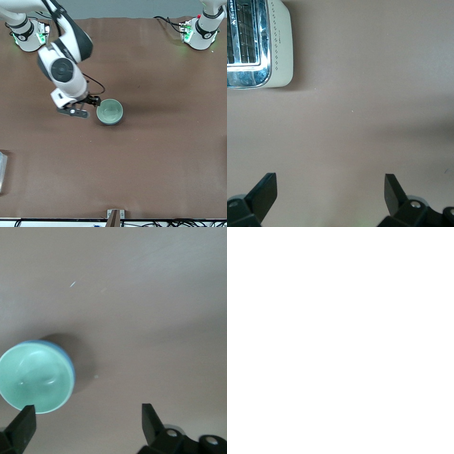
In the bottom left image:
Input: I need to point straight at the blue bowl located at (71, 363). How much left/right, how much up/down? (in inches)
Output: left 1.5; up 0.2
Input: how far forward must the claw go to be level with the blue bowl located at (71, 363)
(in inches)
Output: 5.6
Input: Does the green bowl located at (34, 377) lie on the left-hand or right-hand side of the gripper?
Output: left
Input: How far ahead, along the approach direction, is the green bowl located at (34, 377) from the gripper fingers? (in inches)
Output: 6.7
